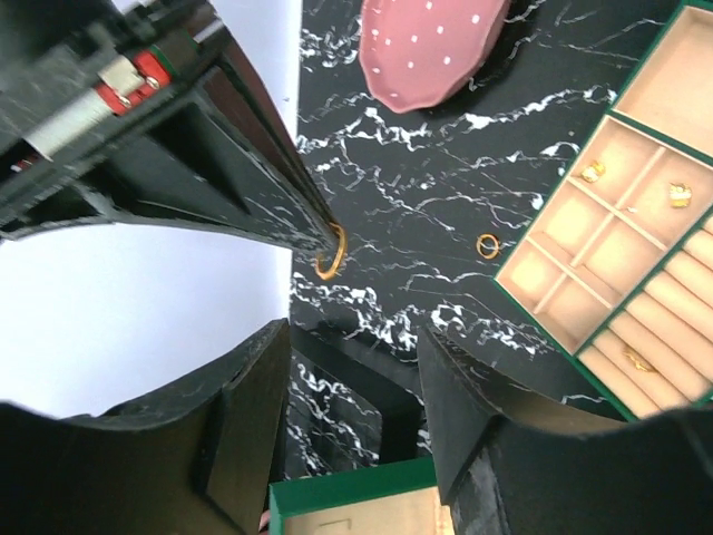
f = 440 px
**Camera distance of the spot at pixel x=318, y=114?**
Roughly 24.0 inches.

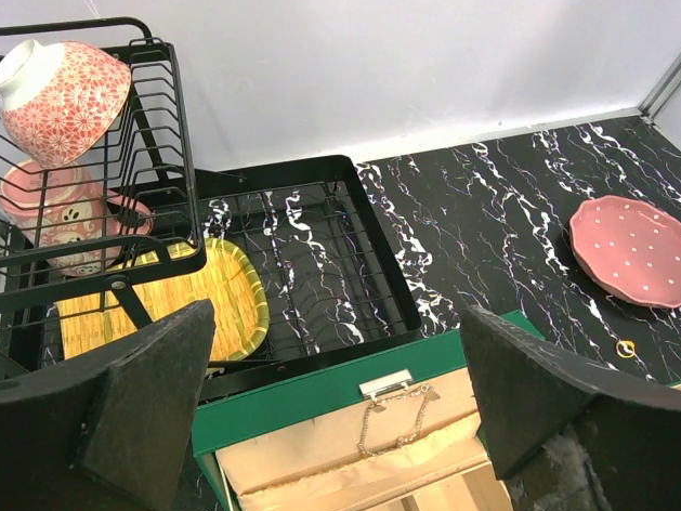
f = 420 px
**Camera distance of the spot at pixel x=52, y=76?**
Roughly 12.8 inches.

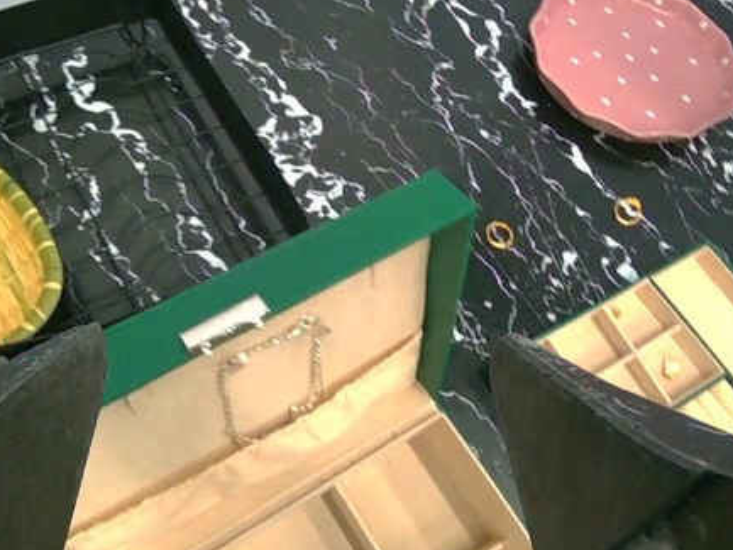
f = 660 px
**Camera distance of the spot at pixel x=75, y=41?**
Roughly 21.5 inches.

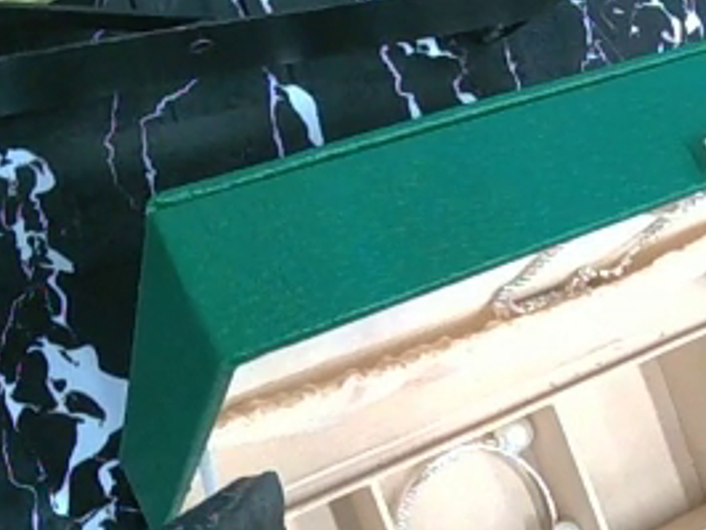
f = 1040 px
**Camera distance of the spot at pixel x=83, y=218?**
Roughly 14.8 inches.

